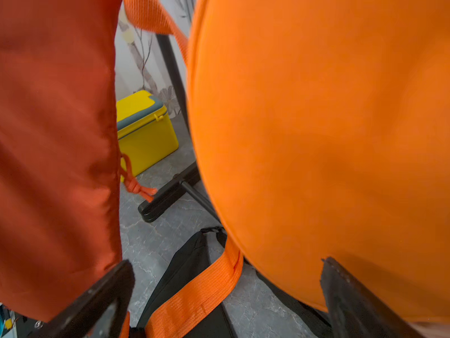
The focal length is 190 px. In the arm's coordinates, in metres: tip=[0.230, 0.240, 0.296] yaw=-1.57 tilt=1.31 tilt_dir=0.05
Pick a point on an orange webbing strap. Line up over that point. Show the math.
Orange webbing strap: pixel (194, 302)
Spot straight below the gripper: below the picture
Error right in the picture ≈ -0.096 m
Error up in the picture ≈ 0.059 m
Picture right, in the arm's axes = (cos(yaw), sin(yaw)) = (cos(-1.57), sin(-1.57)) = (0.001, -1.000)
Picture up, in the arm's axes = (-sin(yaw), cos(yaw)) = (1.000, 0.001)
Move = error right · picture right + error up · picture up = -0.096 · (0.001, -1.000) + 0.059 · (1.000, 0.001) = (0.059, 0.096) m
New position = tip + move = (0.230, 0.240) + (0.059, 0.096) = (0.289, 0.336) m
Distance to move = √(0.059² + 0.096²) = 0.113 m
Lined up already (within 0.02 m)? 0.113 ≥ 0.02, so no
